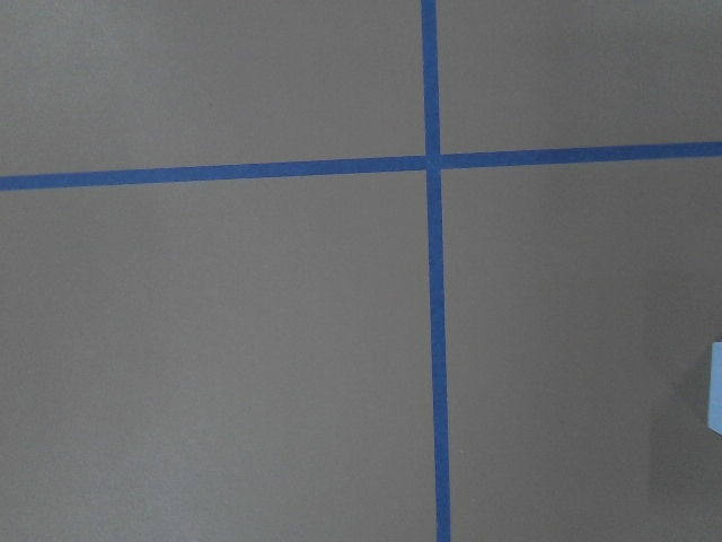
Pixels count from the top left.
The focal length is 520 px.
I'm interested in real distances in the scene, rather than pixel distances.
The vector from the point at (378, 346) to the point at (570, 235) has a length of six inches.
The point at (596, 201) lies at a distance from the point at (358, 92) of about seven inches.
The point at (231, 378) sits sixteen inches from the camera.
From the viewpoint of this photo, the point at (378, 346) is fifteen inches away.
